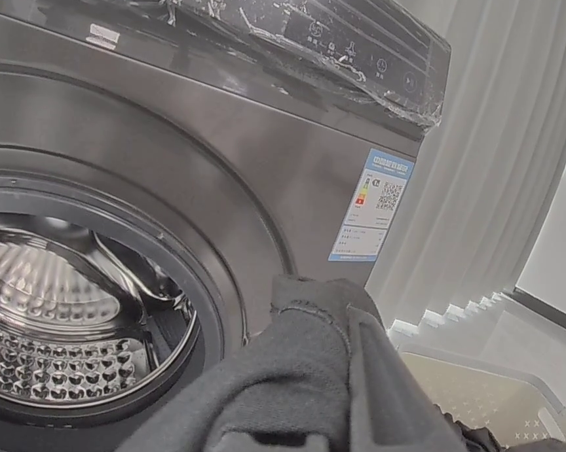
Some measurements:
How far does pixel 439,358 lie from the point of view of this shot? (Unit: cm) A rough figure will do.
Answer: 68
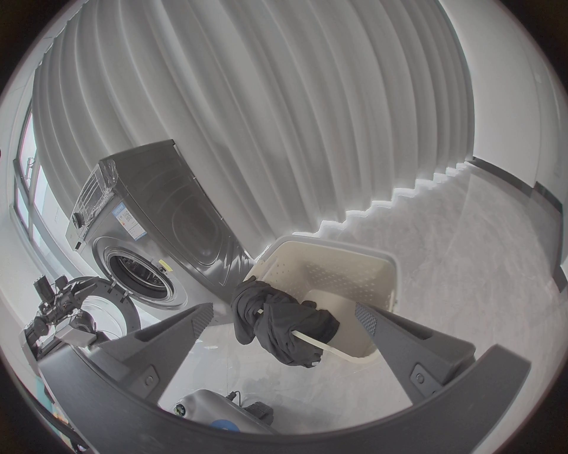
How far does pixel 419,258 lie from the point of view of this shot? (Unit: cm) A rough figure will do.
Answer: 58
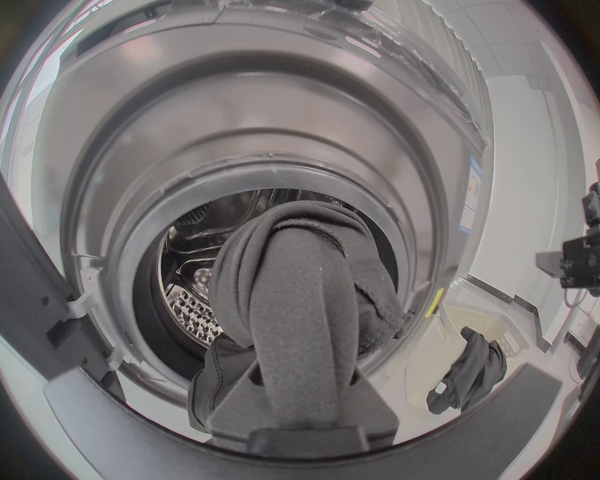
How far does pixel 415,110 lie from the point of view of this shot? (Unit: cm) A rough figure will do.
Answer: 10
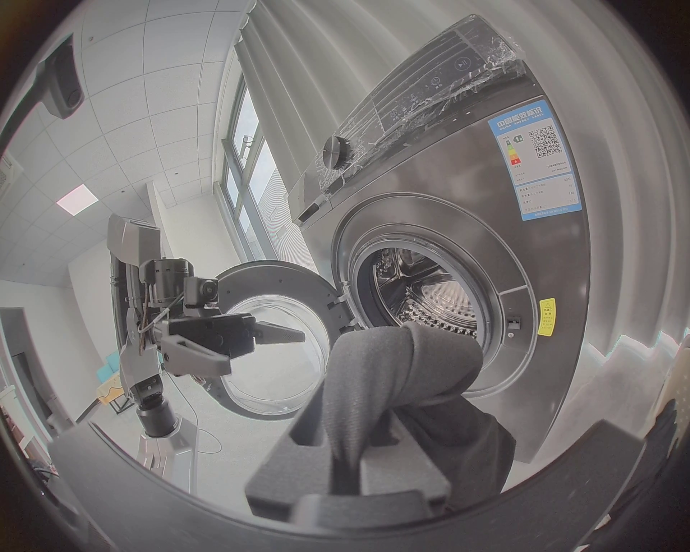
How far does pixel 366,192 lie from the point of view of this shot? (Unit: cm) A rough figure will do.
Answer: 29
